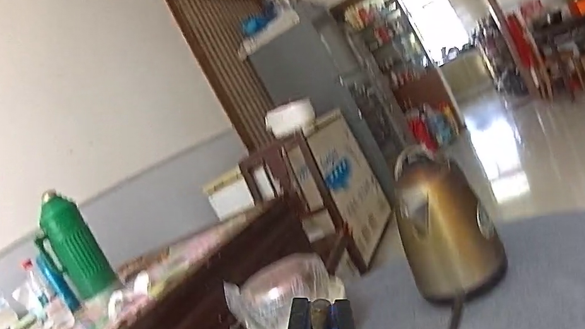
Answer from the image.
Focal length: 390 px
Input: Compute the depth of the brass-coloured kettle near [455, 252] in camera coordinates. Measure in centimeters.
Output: Roughly 53.7 cm from the viewpoint.
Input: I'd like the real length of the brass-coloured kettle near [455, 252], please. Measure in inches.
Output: It's 9.5 in long.
